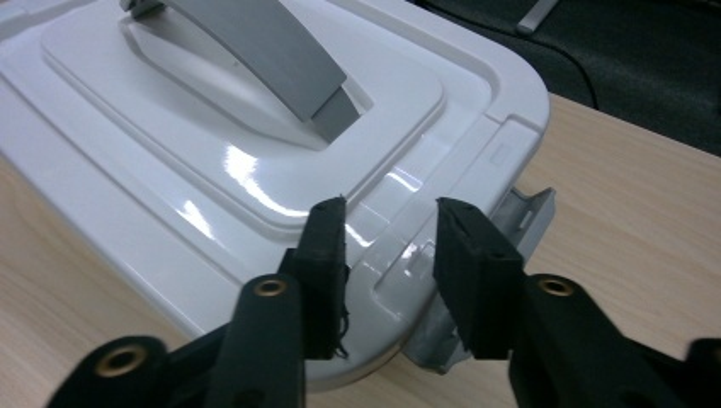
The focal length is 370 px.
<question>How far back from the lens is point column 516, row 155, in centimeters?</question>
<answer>Roughly 13.8cm.</answer>
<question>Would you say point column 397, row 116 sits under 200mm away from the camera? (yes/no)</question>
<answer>Yes.</answer>
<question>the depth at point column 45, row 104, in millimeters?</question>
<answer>Roughly 149mm.</answer>
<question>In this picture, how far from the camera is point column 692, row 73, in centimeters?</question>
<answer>Roughly 140.2cm.</answer>
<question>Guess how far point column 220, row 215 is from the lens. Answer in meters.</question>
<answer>Roughly 0.124m.</answer>
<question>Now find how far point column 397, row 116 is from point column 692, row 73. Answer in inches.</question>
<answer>Roughly 72.3in.</answer>
